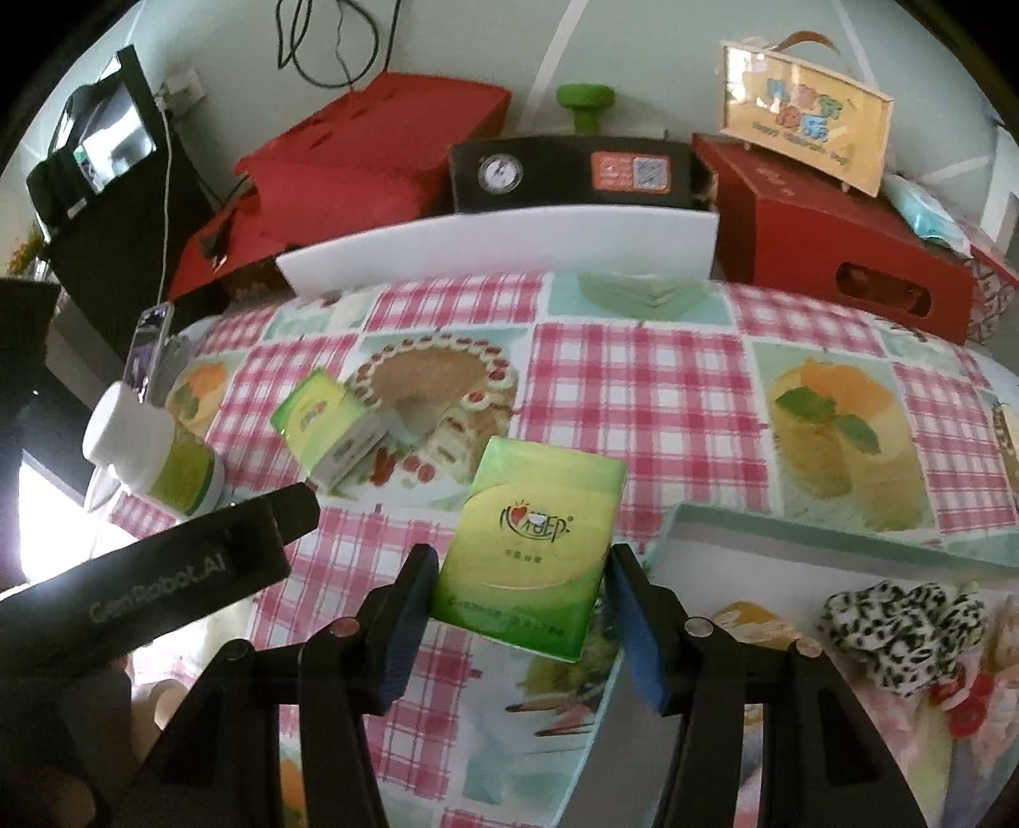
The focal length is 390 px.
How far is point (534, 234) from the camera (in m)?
0.26
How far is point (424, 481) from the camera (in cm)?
18.4
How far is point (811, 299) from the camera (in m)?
0.21
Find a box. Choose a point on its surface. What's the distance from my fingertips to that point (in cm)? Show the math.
Where the fingertips would meet: at (519, 556), depth ≈ 12.9 cm
Box: at (525, 558), depth ≈ 10.5 cm
Forward = object depth - fingertip depth = 10.5 - 12.9 = -2.4 cm
Right of the fingertips ≈ 0.1 cm
Down from the fingertips ≈ -0.6 cm
Distance = √(forward² + right² + down²) = √((-2.4)² + 0.1² + (-0.6)²) = 2.5 cm
